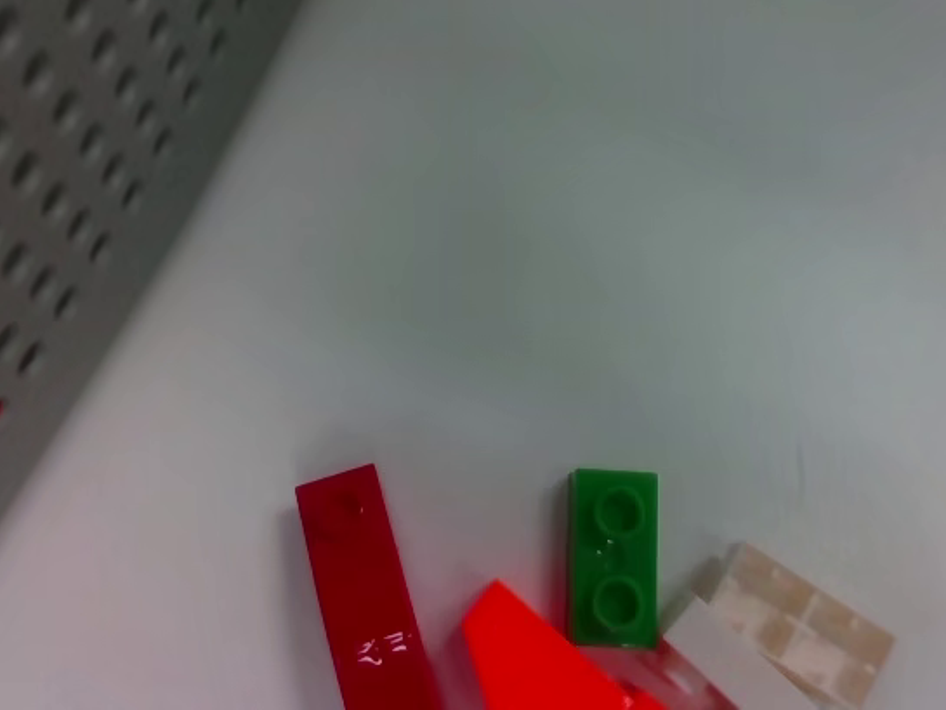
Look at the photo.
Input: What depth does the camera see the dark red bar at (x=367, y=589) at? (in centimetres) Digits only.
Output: 18.4
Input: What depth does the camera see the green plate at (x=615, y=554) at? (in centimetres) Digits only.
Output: 19.0
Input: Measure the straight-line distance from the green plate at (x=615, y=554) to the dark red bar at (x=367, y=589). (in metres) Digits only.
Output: 0.044
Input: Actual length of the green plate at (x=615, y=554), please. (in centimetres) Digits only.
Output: 3.0
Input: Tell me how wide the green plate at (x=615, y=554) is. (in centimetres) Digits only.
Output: 1.6
